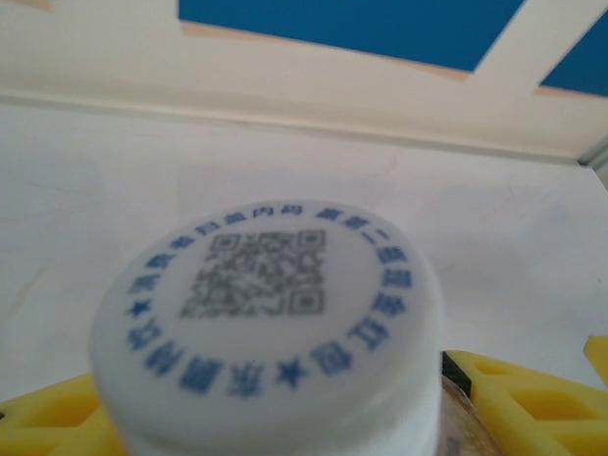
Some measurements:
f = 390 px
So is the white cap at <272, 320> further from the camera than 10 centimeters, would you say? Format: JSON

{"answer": false}

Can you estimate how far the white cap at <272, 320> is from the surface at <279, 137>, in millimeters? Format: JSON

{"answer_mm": 527}

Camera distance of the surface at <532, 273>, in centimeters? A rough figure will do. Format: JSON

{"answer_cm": 55}

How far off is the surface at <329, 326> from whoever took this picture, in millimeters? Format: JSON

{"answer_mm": 57}

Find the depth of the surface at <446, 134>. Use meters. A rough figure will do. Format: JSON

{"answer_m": 0.67}

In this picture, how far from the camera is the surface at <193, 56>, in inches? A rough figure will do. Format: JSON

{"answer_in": 19}

